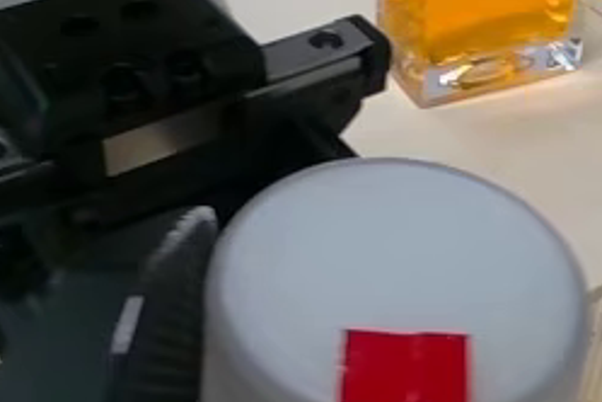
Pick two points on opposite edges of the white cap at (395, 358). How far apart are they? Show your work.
Real size ≈ 3.4 cm
Endpoints: (210, 350), (582, 368)
Size in pixels = √((582 - 210)² + (368 - 350)²) = 372 px
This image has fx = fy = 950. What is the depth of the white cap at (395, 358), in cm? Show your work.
Depth = focal length × real size / size in pixels = 950 × 3.4 / 372 = 8.7 cm
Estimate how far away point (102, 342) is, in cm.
6.7
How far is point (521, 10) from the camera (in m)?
0.438
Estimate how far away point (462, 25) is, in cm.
43.2
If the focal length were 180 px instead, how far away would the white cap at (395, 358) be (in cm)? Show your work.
Depth = focal length × real size / size in pixels = 180 × 3.4 / 372 = 1.6 cm
